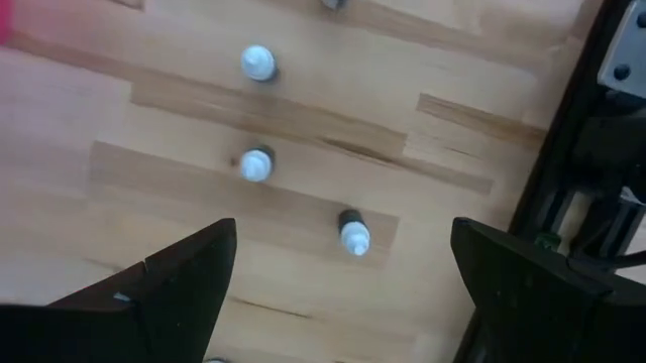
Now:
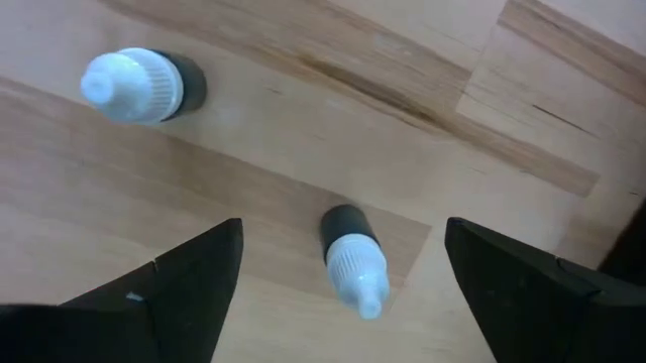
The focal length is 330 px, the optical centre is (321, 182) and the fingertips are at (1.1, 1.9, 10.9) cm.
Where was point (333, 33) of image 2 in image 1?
[334, 124]
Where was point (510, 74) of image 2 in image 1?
[428, 133]
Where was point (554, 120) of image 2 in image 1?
[458, 153]
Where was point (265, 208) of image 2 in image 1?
[307, 214]
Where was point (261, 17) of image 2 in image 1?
[299, 122]
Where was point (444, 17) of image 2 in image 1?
[388, 110]
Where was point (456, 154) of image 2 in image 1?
[407, 177]
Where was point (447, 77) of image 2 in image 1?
[395, 138]
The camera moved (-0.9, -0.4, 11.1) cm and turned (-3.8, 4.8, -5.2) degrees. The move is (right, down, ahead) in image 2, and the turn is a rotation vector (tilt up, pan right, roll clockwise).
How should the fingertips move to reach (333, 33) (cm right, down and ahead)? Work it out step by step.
Match in image 1: (334, 124)
Lens distortion: small
Without the rotation = (334, 124) rotated by (3.8, -4.8, 5.2) degrees = (313, 101)
Shift in y = 101 − 33 = 68 px
Pixels from centre = 101 − 182 = -81 px
Depth = (focal length × move down − pixels from centre × move ahead) ÷ shift = (330 × (-0.4) − (-81) × 11.1) ÷ 68 = (-132 − (-899.1)) ÷ 68 = 767.1 ÷ 68 = 11.3 cm
Right of the camera = (x − centre x) × depth ÷ focal length = (333 − 321) × 11.3 ÷ 330 = 0.4 cm
Down from the camera = (y − centre y) × depth ÷ focal length = (33 − 182) × 11.3 ÷ 330 = -5.1 cm
Offset = (right, down, depth) − fingertips = (0.4, -5.1, 11.3) − (1.1, 1.9, 10.9) = (-0.7, -7.0, 0.4) cm
Between the fingers? no
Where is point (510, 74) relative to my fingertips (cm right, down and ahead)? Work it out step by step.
Match in image 1: (428, 133)
Lens distortion: small
Without the rotation = (428, 133) rotated by (3.8, -4.8, 5.2) degrees = (404, 120)
Shift in x = 404 − 510 = -106 px
Pixels from centre = 404 − 321 = 83 px
Depth = (focal length × move right − pixels from centre × move ahead) ÷ shift = (330 × (-0.9) − 83 × 11.1) ÷ (-106) = (-297 − 921.3) ÷ (-106) = -1218.3 ÷ (-106) = 11.5 cm
Right of the camera = (x − centre x) × depth ÷ focal length = (510 − 321) × 11.5 ÷ 330 = 6.6 cm
Down from the camera = (y − centre y) × depth ÷ focal length = (74 − 182) × 11.5 ÷ 330 = -3.8 cm
Offset = (right, down, depth) − fingertips = (6.6, -3.8, 11.5) − (1.1, 1.9, 10.9) = (5.5, -5.7, 0.6) cm
Between the fingers? no
